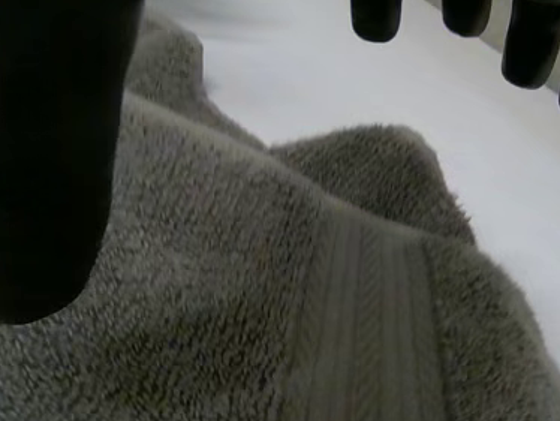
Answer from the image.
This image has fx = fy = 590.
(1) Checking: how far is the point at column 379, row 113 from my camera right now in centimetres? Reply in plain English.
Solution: Looks like 43.6 cm.
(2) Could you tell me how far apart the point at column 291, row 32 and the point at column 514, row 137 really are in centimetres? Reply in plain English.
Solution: Just about 20.2 cm.
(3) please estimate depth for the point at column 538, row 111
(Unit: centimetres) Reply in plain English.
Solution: 52.1 cm or so.
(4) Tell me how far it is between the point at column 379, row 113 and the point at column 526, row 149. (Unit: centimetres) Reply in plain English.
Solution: Approximately 12.5 cm.
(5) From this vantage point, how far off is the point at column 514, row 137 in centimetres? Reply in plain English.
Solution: About 46.4 cm from the camera.
